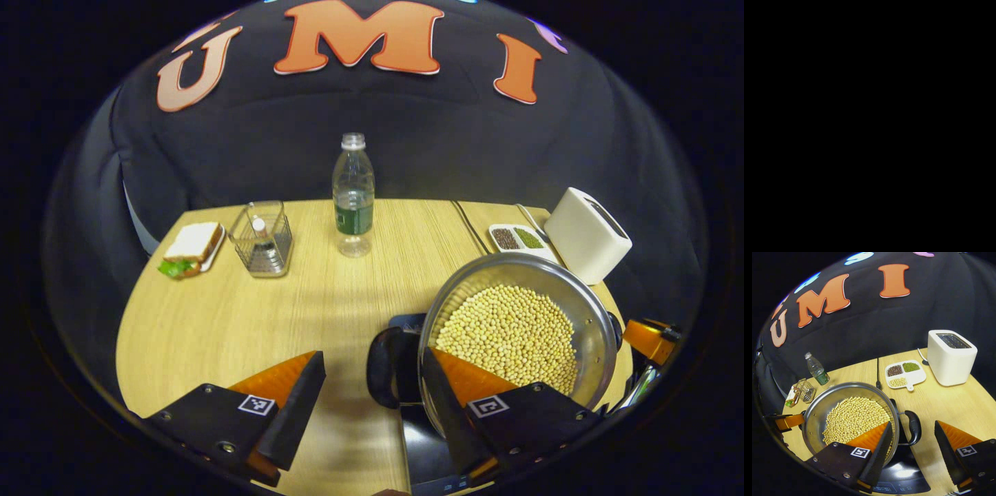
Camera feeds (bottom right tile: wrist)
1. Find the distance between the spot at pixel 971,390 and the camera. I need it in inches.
About 9.6 inches.
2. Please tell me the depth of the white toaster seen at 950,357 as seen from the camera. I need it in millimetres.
About 219 millimetres.
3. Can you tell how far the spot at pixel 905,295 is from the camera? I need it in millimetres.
About 335 millimetres.
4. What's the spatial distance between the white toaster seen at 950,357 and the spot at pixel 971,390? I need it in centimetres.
About 16.9 centimetres.
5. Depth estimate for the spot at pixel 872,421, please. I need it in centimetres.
About 22.8 centimetres.
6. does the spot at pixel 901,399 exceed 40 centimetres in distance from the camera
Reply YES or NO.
NO.
